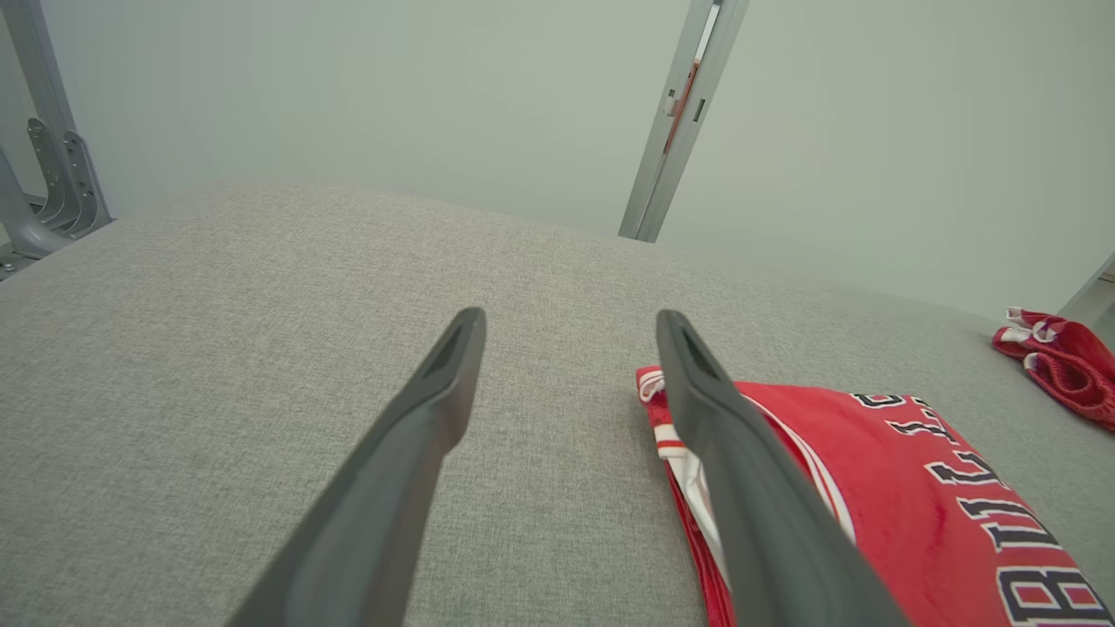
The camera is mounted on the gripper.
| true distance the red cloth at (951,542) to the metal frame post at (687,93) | 65.6 cm |
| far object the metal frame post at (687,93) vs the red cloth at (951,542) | the metal frame post |
